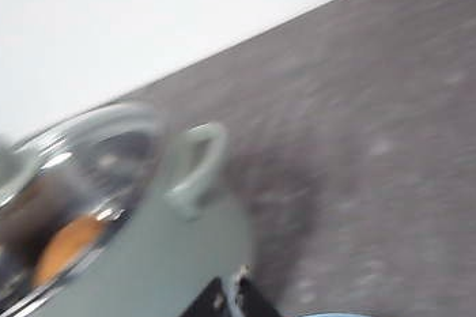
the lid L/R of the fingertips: left
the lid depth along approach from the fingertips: 329 millimetres
